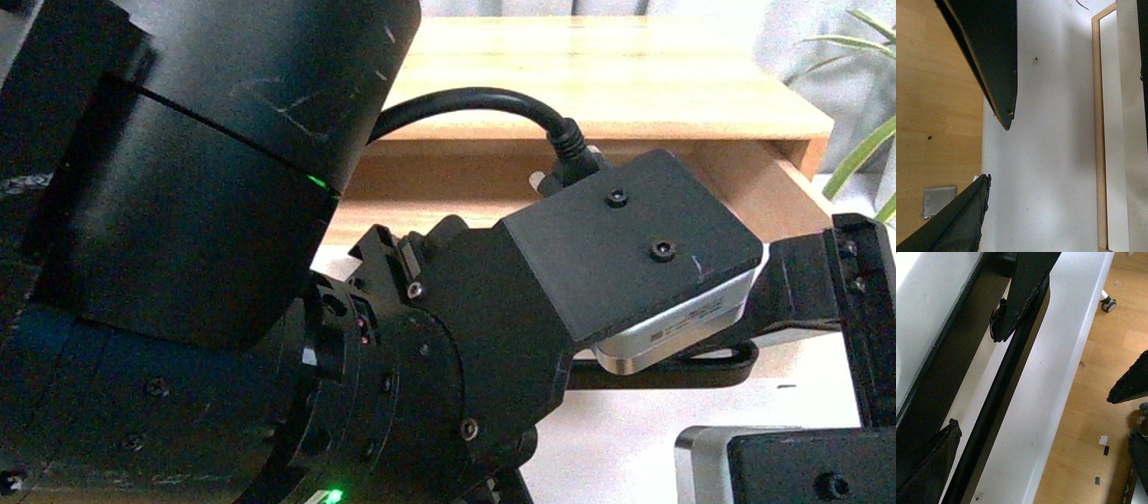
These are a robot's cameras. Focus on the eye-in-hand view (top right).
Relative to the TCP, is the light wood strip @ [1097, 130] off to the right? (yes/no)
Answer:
yes
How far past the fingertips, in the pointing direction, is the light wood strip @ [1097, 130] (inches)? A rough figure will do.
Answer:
7
